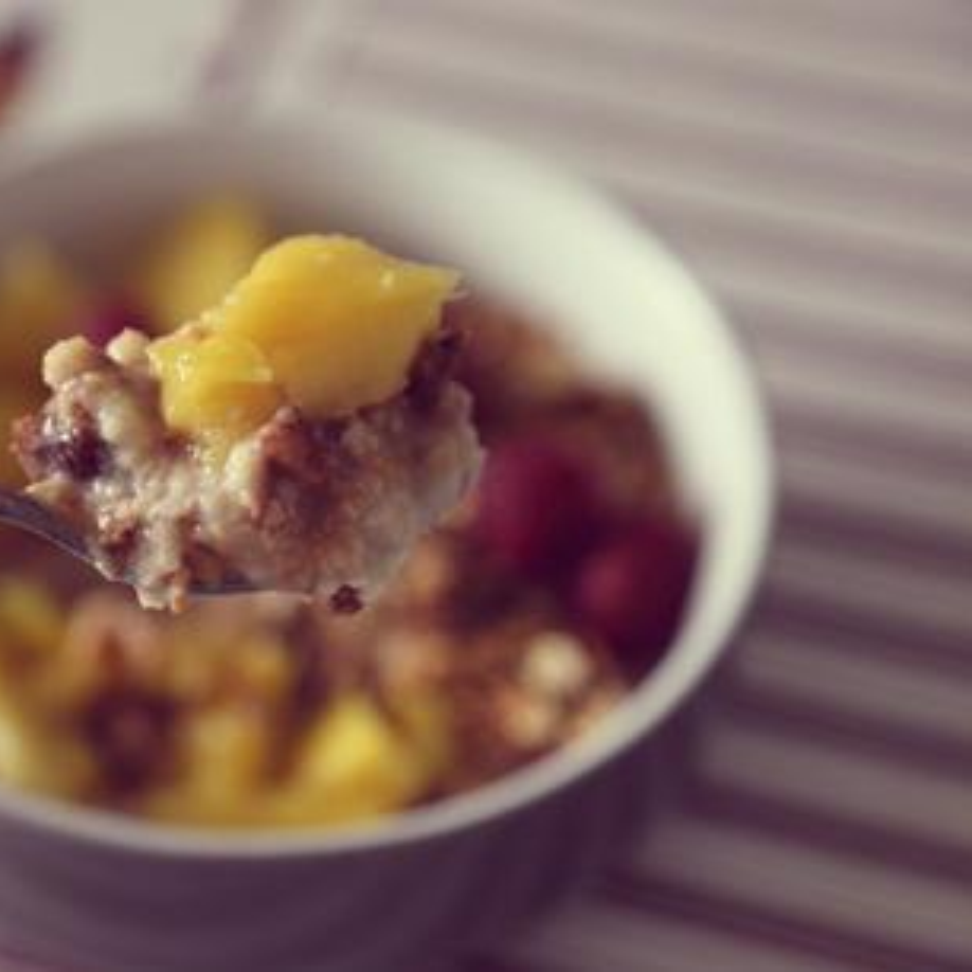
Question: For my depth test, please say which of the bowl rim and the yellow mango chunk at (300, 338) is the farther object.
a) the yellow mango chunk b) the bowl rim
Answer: b

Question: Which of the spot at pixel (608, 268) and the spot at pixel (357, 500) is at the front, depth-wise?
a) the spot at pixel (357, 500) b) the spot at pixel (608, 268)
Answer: a

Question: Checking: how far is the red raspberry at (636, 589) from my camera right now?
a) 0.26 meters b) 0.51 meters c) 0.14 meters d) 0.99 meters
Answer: b

